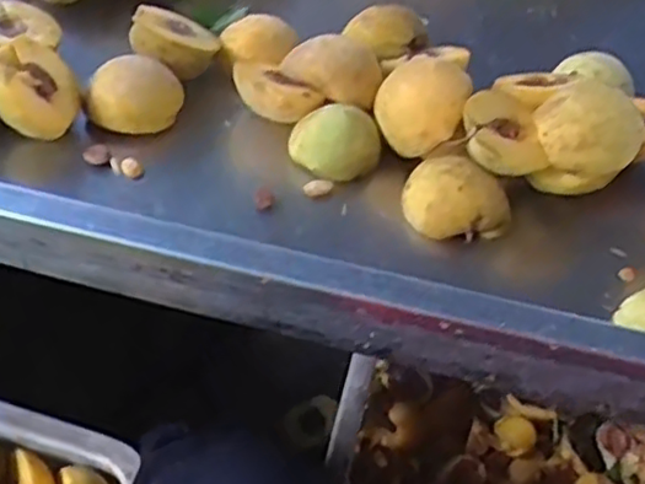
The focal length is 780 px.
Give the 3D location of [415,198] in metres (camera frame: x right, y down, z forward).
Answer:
(0.059, -0.028, 0.499)

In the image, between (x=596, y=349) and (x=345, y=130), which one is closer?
(x=596, y=349)

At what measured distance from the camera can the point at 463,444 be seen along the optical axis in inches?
24.37

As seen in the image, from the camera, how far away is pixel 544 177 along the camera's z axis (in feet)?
1.728

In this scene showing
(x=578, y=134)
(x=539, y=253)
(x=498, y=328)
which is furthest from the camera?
(x=539, y=253)

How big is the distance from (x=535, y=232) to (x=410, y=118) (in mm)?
122

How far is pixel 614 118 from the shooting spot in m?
0.463

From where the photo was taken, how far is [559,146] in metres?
0.503

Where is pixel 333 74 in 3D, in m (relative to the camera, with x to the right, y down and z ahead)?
(0.008, -0.116, 0.542)

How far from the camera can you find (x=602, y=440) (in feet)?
2.084

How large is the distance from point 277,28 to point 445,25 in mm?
290

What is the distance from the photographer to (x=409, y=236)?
19.93 inches

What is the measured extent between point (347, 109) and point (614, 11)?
0.657 m

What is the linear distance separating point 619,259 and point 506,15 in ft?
1.282

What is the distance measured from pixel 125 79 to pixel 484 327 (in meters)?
0.289

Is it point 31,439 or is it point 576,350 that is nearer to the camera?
point 576,350

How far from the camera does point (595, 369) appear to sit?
406 mm

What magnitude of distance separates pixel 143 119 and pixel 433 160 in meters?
0.194

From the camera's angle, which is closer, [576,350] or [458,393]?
[576,350]

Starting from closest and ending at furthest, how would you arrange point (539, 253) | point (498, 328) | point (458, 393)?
point (498, 328) < point (539, 253) < point (458, 393)

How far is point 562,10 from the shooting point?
808mm

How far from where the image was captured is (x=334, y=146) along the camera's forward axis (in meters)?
0.522

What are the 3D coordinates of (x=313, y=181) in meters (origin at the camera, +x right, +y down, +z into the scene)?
(-0.006, -0.040, 0.511)
